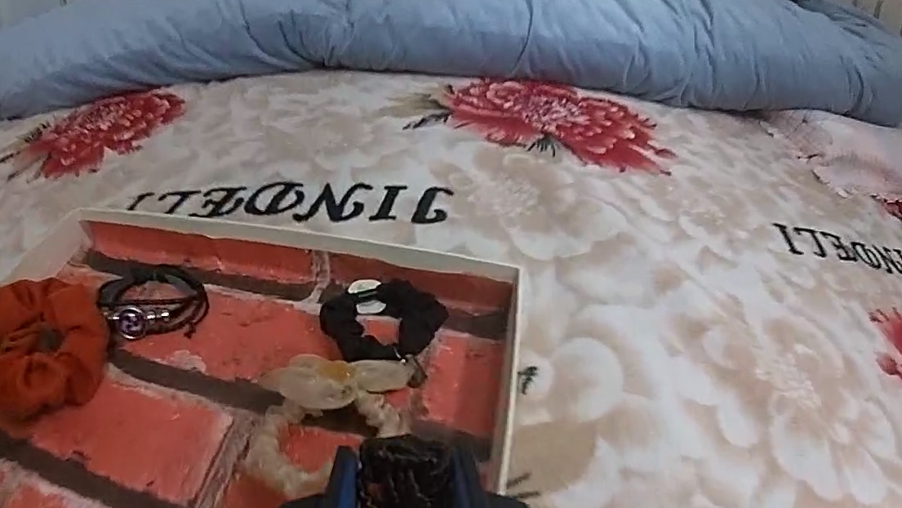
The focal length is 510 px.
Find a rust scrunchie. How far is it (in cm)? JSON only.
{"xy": [47, 327], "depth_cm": 23.6}
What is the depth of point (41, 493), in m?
0.197
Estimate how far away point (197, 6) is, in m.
0.594
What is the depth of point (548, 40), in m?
0.575
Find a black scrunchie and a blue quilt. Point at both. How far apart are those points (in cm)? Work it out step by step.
Black scrunchie: at (419, 312), depth ≈ 27.5 cm
Blue quilt: at (659, 36), depth ≈ 55.3 cm
Offset in the image plane ≈ 53.4 cm
Depth offset = 55.3 − 27.5 = 27.8 cm
Total distance = √(offset in the image plane² + depth offset²) = √(53.4² + 27.8²) = 60.2 cm
